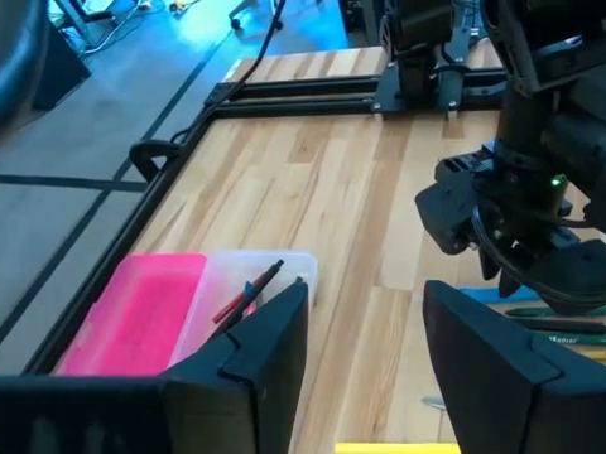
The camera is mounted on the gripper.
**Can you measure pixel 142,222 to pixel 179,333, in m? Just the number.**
0.216

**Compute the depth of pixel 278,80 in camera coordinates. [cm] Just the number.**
76.1

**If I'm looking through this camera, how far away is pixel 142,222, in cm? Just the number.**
62.0

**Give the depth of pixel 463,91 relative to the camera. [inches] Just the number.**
22.3

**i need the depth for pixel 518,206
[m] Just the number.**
0.276

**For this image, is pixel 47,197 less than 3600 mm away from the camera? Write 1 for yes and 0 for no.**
1

